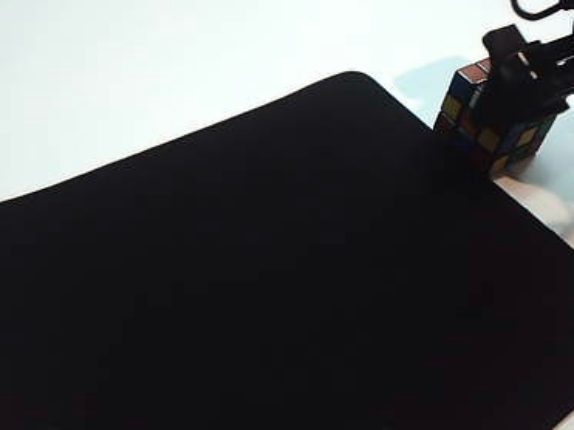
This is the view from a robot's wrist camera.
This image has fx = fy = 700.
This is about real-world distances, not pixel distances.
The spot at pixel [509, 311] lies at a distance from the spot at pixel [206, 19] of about 34 cm.
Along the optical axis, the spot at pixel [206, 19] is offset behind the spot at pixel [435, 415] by 21 cm.
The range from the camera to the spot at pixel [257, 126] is 50 cm.
